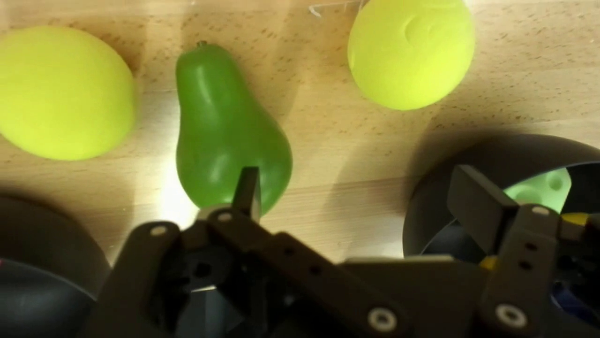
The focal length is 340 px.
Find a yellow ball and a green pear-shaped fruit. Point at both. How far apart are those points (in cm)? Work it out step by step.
Yellow ball: pixel (65, 94), depth ≈ 14.6 cm
Green pear-shaped fruit: pixel (220, 127), depth ≈ 16.2 cm
Offset in the image plane ≈ 6.3 cm
Depth offset = 16.2 - 14.6 = 1.6 cm
Distance = sqrt(offset in the image plane^2 + depth offset^2) = sqrt(6.3^2 + 1.6^2) = 6.5 cm
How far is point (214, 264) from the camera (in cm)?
10.8
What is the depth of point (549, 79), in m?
0.23
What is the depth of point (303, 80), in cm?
20.2
